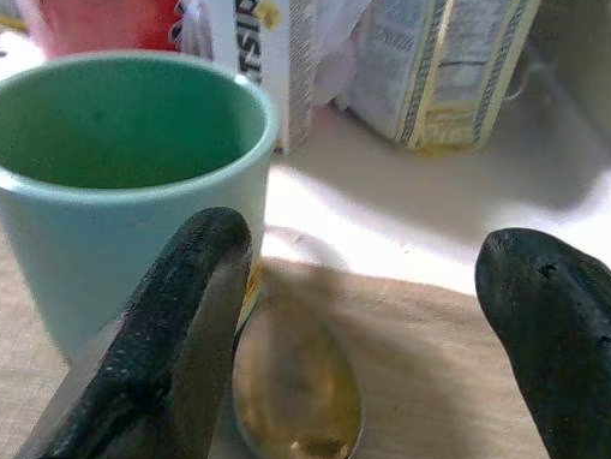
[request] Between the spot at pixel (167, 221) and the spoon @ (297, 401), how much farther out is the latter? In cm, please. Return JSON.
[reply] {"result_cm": 4}
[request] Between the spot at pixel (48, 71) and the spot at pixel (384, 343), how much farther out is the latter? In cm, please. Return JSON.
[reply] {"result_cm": 3}
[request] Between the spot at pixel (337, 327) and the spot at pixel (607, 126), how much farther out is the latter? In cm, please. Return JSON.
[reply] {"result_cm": 8}
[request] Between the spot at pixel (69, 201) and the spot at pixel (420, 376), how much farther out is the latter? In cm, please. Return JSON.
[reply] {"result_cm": 6}
